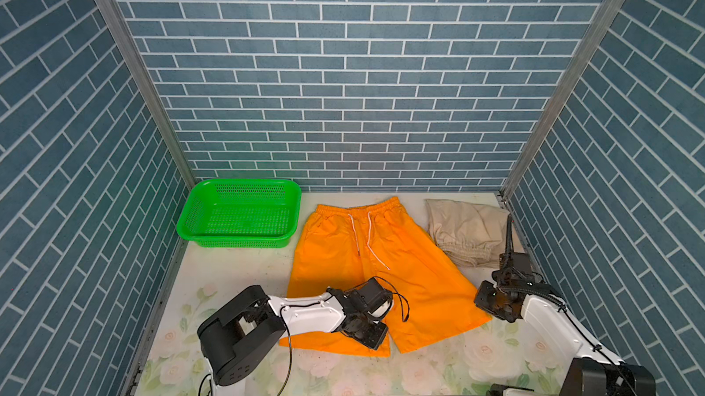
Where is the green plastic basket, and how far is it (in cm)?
(223, 213), 118.2 cm
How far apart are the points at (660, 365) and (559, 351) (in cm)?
38.9
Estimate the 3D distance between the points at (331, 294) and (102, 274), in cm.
56.4
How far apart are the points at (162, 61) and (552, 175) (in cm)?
120.5
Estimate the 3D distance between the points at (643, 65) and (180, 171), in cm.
133.4
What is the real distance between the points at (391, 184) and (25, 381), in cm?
111.3
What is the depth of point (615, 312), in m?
0.785
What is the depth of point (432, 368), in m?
0.837
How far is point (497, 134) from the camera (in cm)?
108.9
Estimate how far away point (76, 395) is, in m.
0.691
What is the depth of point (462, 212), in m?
1.150
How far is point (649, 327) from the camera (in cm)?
69.6
